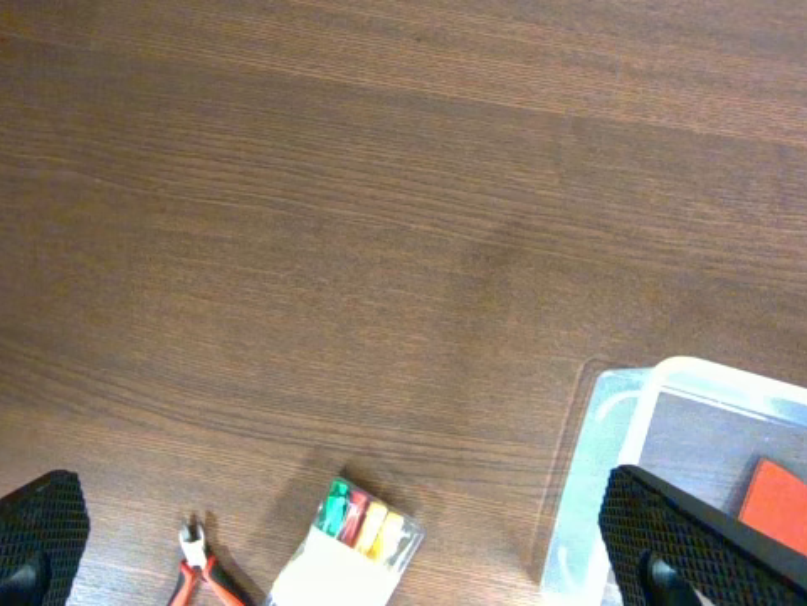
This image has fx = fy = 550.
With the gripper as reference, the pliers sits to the left.
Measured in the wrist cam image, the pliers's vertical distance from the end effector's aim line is 25.5 cm down.
